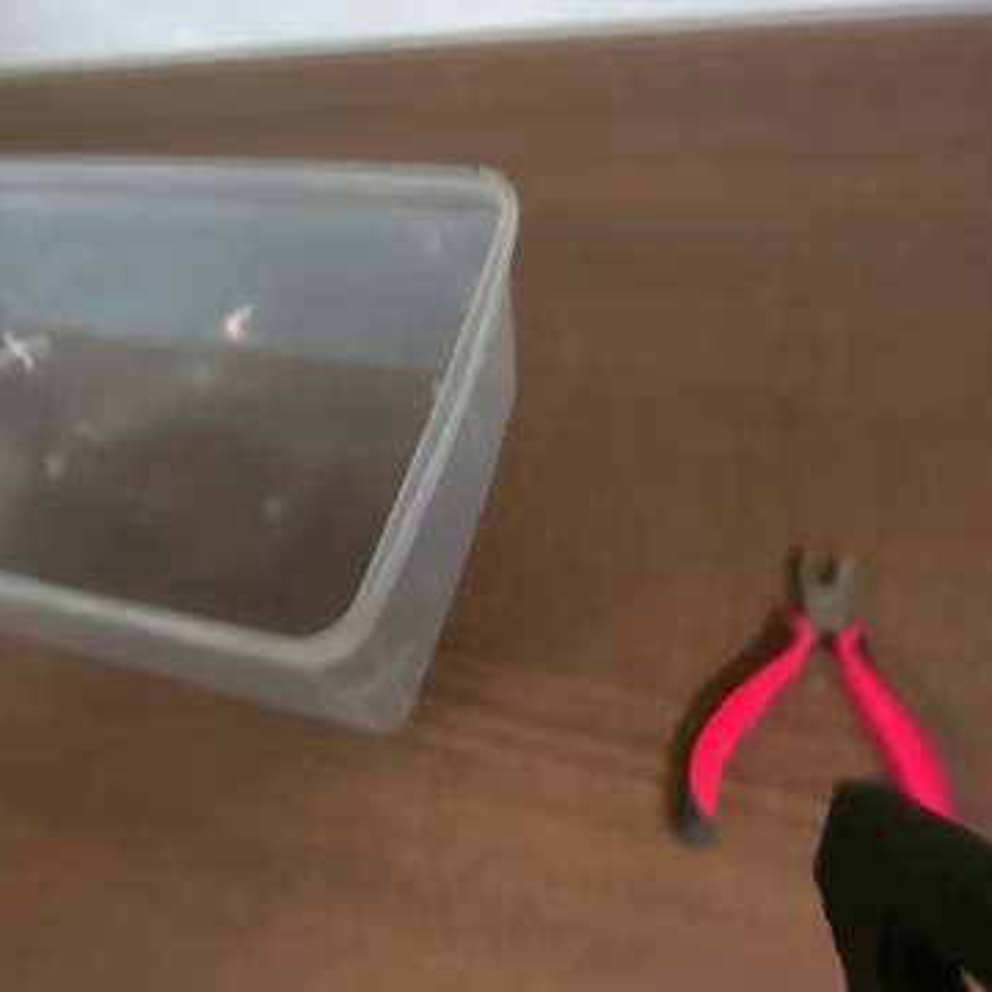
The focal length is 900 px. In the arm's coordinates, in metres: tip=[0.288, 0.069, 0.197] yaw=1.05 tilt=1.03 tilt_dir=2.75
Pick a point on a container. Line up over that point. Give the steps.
Container: at (172, 177)
Going straight down, the gripper lands at: (539, 988)
Gap right in the image ≈ -0.109 m
Gap up in the image ≈ 0.275 m
Image right, in the arm's axes = (cos(yaw), sin(yaw)) = (cos(1.05), sin(1.05)) = (0.498, 0.867)
Image up, in the arm's axes = (-sin(yaw), cos(yaw)) = (-0.867, 0.498)
Move = gap right * image right + gap up * image up = -0.109 * (0.498, 0.867) + 0.275 * (-0.867, 0.498) = (-0.293, 0.042) m
Target = tip + move = (0.288, 0.069) + (-0.293, 0.042) = (-0.005, 0.111) m
Length of the move = sqrt((-0.293)^2 + 0.042^2) = 0.296 m
Lined up before the move (within 0.02 m)? 0.296 >= 0.02, so no
